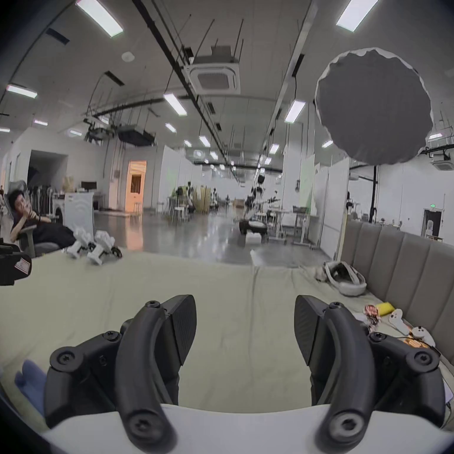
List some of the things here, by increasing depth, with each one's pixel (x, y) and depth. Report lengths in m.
white VR headset: [349, 282], 0.726 m
white robotic device: [104, 243], 0.757 m
ceiling air conditioner: [135, 135], 5.136 m
white stool: [180, 212], 5.650 m

